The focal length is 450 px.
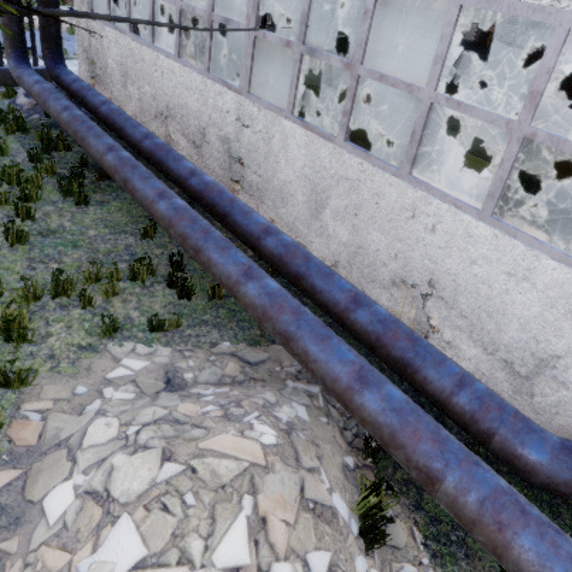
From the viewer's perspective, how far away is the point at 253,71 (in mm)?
8201

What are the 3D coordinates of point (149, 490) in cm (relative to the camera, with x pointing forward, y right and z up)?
(435, -117, -173)

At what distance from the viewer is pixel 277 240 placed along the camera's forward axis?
23.8 feet

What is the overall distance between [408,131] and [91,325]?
582 cm

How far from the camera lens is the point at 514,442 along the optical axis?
16.2 feet

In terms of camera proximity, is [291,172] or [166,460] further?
[291,172]

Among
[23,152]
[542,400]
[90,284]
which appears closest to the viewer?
[542,400]

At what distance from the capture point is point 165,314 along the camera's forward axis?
743 centimetres

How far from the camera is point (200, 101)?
9.66 m

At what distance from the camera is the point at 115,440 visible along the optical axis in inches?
199

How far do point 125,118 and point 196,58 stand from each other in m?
8.09

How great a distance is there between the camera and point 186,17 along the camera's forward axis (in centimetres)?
1562

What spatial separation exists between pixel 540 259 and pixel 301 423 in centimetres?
340

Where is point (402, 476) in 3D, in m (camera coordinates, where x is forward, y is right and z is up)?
(5.84, 1.43, -2.24)

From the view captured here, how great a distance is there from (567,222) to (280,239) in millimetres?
7852

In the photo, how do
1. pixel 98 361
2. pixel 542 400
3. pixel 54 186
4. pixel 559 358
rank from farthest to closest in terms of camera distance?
pixel 54 186
pixel 98 361
pixel 542 400
pixel 559 358

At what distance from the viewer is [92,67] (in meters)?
13.7

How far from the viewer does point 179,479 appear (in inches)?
174

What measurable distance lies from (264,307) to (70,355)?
276cm

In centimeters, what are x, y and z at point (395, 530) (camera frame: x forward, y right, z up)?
(531, 121, -258)

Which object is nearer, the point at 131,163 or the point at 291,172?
the point at 291,172

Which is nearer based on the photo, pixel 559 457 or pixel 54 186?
pixel 559 457

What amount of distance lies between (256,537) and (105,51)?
13.3 meters
